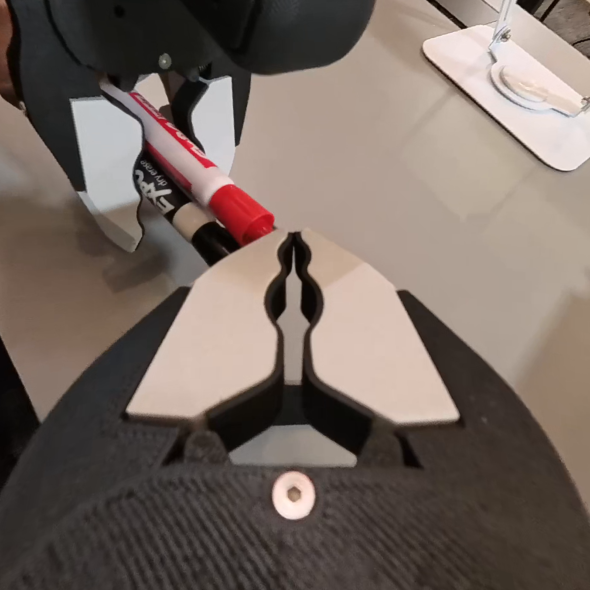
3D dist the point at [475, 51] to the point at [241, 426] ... 0.532 m.
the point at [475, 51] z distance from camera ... 0.410 m.
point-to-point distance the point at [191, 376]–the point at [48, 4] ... 0.124 m.
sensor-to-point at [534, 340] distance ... 0.267 m.
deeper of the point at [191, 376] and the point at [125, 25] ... The point at [125, 25].
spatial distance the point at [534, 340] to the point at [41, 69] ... 0.326 m.
